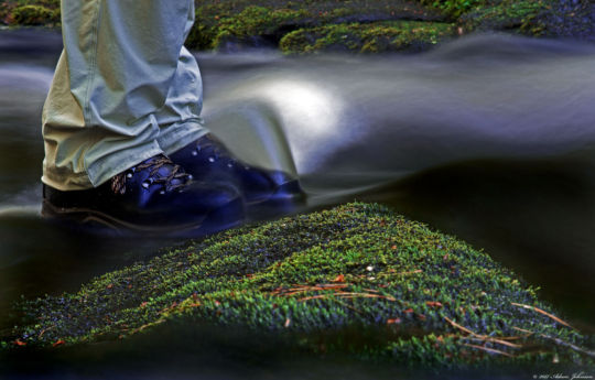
The vector from the twig on moss at (543, 313) to the mossy rock at (368, 36) has a length of 3.9ft.
Between the blue hiking boot at (150, 203) and the mossy rock at (368, 36), the more distant from the lens is the mossy rock.
The real-world length of the blue hiking boot at (150, 203) comes to approximately 0.9ft.
The twig on moss at (543, 313) lies at roughly 3.1ft from the camera.
